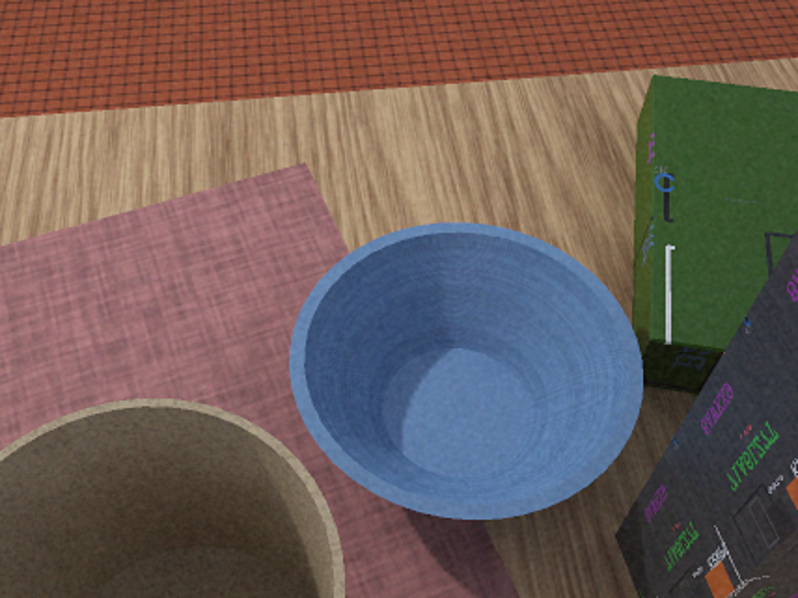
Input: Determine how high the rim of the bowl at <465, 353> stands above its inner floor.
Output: 35 mm
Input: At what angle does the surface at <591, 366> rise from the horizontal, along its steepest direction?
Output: 55°
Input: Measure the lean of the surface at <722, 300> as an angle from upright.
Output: 90°
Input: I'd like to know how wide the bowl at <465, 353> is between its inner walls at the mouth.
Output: 101 mm
